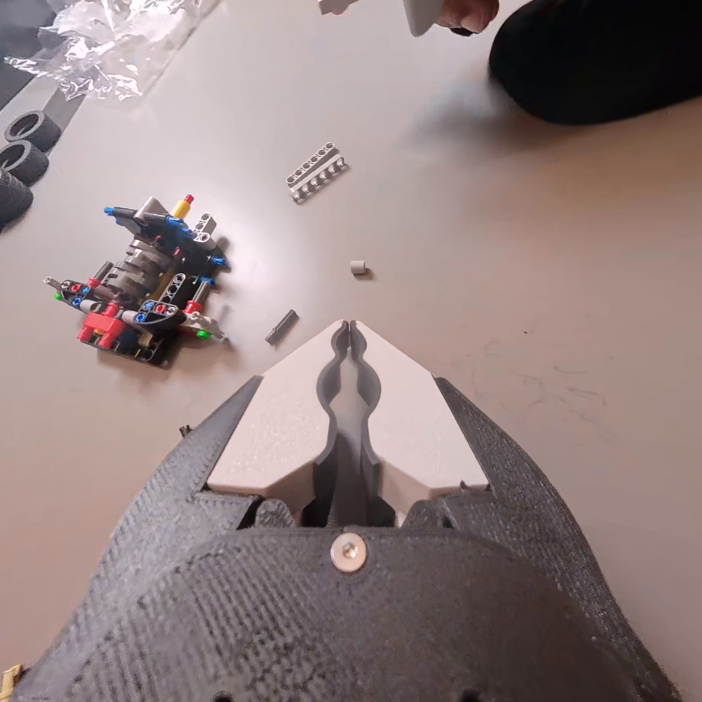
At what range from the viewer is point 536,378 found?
14.4cm

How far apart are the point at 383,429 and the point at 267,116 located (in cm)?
29.0

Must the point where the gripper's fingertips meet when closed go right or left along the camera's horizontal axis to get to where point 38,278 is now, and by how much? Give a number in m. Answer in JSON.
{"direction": "left", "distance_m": 0.235}

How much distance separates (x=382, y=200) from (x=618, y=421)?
0.179m

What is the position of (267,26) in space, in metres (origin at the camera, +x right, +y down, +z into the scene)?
(-0.086, -0.331, 0.301)

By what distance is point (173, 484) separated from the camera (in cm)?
6.4

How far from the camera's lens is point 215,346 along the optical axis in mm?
178

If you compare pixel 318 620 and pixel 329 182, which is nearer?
pixel 318 620

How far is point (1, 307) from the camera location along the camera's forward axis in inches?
8.52

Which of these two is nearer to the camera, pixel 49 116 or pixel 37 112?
pixel 37 112

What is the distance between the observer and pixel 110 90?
29.0 cm

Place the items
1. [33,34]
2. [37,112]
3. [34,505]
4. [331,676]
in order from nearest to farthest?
[331,676] → [34,505] → [37,112] → [33,34]

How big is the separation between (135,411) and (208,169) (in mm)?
192

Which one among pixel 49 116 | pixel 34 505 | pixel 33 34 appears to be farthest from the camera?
pixel 33 34

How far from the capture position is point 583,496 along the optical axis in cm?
12.4

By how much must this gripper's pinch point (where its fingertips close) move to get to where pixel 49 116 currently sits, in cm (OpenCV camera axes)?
(-31.1, -22.8, 15.1)

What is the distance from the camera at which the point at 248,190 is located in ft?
0.727

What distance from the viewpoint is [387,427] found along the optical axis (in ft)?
0.257

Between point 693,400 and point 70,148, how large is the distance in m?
0.489

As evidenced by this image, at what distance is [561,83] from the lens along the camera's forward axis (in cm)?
19.1

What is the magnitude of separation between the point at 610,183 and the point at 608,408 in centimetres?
13.8

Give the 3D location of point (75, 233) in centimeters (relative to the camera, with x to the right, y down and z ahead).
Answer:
(-21.9, -9.3, 23.3)

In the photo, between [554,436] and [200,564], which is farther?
[554,436]

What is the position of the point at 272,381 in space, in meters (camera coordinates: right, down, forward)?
(-0.025, 0.010, 0.094)

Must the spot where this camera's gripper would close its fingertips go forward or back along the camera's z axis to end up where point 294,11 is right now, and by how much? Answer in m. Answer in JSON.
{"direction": "forward", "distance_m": 0.150}

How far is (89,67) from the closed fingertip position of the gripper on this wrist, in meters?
0.419

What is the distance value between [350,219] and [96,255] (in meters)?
0.193
